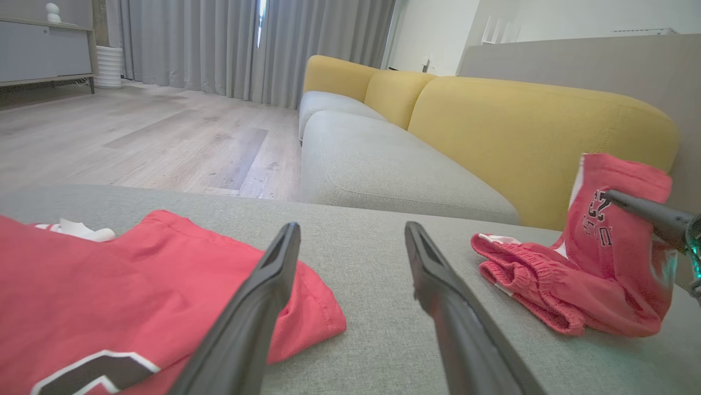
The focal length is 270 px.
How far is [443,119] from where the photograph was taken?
1253 mm

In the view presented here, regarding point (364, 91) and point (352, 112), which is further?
point (364, 91)

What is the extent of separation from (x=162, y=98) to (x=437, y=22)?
249.4 cm

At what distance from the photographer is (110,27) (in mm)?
2607

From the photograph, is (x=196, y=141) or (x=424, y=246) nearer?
(x=424, y=246)

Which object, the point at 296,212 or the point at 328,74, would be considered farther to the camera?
the point at 328,74

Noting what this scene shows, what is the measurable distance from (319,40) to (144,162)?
8.623ft

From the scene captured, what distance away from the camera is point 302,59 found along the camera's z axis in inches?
123.77

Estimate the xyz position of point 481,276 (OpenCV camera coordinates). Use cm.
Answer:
(15.0, 7.6, 30.4)

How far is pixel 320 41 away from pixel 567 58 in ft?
9.09

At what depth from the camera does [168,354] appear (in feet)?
0.47

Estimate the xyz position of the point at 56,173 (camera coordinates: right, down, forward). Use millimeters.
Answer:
(-1147, -144, 987)

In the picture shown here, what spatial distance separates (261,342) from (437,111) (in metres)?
1.43

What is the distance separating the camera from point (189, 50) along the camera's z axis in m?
2.91

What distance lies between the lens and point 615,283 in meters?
0.25

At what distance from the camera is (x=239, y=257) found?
0.24 meters

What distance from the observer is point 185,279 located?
0.687 feet
